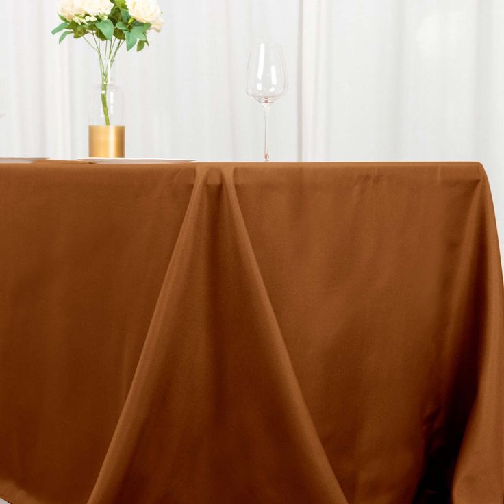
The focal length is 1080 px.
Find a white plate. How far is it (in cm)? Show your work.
Location: (130, 160)
Edge pixels: (79, 160), (194, 160)
Apparent size = 194 − 79 = 115 px
Actual size ≈ 22.2 cm
Depth = focal length × actual size ÷ apparent size = 1080 × 22.2 ÷ 115 = 208.5 cm
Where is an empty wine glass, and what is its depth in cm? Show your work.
Location: (266, 81)
Edge pixels: (266, 44), (266, 160)
Apparent size = 160 − 44 = 116 px
Actual size ≈ 23.9 cm
Depth = focal length × actual size ÷ apparent size = 1080 × 23.9 ÷ 116 = 222.5 cm
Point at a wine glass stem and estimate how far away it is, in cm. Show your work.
Location: (266, 132)
Edge pixels: (266, 103), (266, 161)
Apparent size = 161 − 103 = 58 px
Actual size ≈ 11.9 cm
Depth = focal length × actual size ÷ apparent size = 1080 × 11.9 ÷ 58 = 221.6 cm
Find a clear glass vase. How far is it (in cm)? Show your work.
Location: (107, 116)
Edge pixels: (106, 157), (107, 59)
Apparent size = √((107 − 106)² + (157 − 59)²) = 98 px
Actual size ≈ 21.1 cm
Depth = focal length × actual size ÷ apparent size = 1080 × 21.1 ÷ 98 = 232.5 cm
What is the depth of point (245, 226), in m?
1.845
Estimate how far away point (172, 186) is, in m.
1.860
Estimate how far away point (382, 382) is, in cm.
197.8
